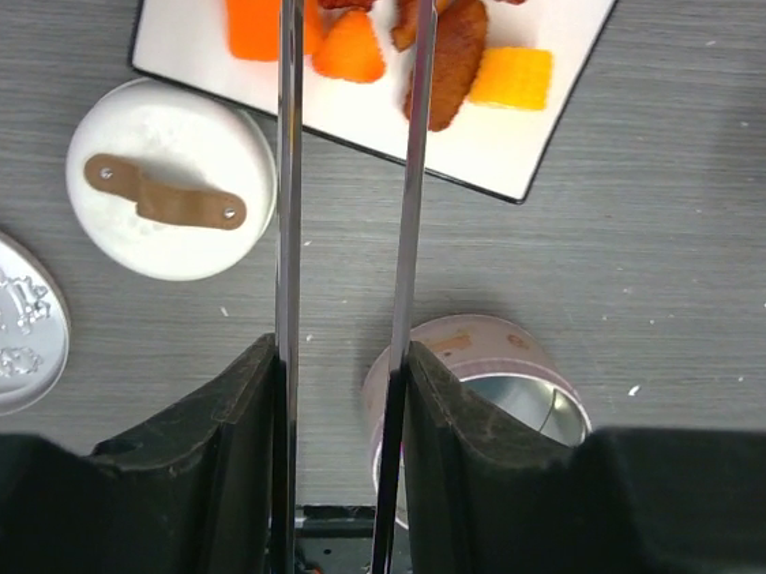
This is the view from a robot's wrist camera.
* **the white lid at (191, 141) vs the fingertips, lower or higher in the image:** higher
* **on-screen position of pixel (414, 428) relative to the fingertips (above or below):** below
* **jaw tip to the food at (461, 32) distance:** 18.1cm
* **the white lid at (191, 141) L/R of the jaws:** left
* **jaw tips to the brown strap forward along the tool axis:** 11.5cm
